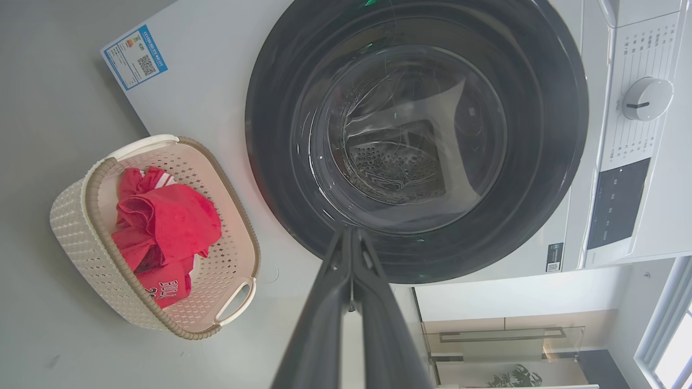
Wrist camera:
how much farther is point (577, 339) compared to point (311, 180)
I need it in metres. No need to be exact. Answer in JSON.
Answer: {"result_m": 2.05}
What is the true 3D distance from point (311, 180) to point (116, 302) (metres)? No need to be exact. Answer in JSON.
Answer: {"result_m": 0.30}
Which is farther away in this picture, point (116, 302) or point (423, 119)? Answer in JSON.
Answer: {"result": "point (423, 119)"}
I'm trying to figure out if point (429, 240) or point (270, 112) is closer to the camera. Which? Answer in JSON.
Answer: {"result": "point (270, 112)"}
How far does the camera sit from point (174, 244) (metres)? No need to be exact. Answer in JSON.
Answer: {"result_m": 0.36}
